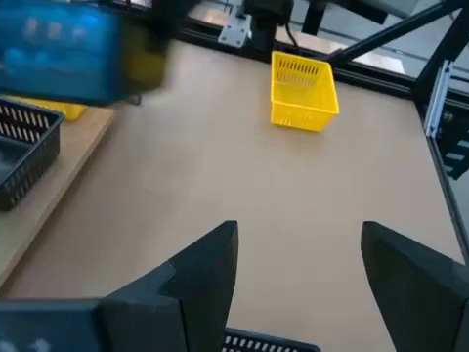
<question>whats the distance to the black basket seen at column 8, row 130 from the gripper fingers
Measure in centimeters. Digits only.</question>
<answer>41.2</answer>
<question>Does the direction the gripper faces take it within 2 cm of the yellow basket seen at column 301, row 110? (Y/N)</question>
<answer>N.</answer>
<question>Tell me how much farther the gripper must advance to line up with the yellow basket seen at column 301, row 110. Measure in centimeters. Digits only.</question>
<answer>44.4</answer>
